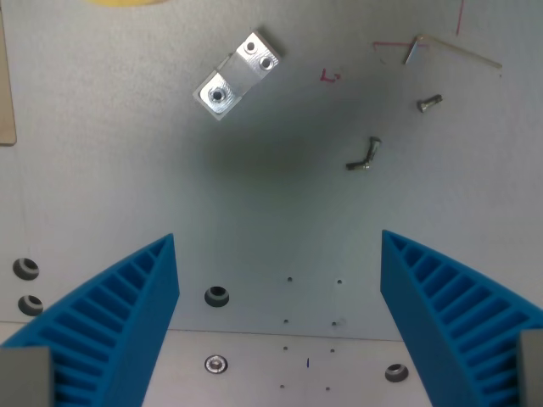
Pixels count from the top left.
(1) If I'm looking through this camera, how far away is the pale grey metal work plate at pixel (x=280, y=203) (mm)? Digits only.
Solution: 351
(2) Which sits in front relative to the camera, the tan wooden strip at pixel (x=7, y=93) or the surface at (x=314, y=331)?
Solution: tan wooden strip at pixel (x=7, y=93)
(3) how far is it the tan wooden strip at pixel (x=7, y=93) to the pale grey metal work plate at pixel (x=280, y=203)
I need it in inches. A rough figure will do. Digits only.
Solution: 7
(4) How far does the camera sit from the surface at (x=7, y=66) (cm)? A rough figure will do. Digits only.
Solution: 31
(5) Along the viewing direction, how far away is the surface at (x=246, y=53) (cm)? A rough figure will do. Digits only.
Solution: 28
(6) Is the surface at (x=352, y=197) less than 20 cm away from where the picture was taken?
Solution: No.
